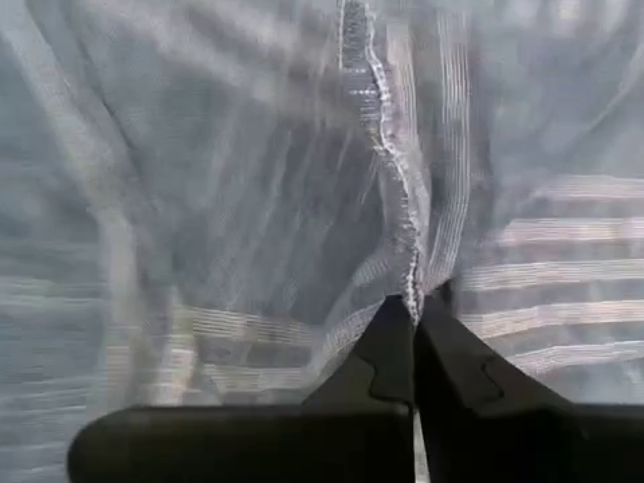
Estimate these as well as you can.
### depth from camera for point (x=554, y=201)
15.3 centimetres

### depth from camera for point (x=629, y=256)
15.6 centimetres

### depth from camera for point (x=93, y=22)
12.1 centimetres

### depth from camera for point (x=627, y=108)
16.0 centimetres

### depth from camera for point (x=374, y=94)
13.5 centimetres

### depth from camera for point (x=549, y=142)
15.2 centimetres

### How much distance separates the camera from point (x=235, y=430)?
3.6 centimetres

### How far is point (x=93, y=22) away from point (x=627, y=108)?
18.5 centimetres

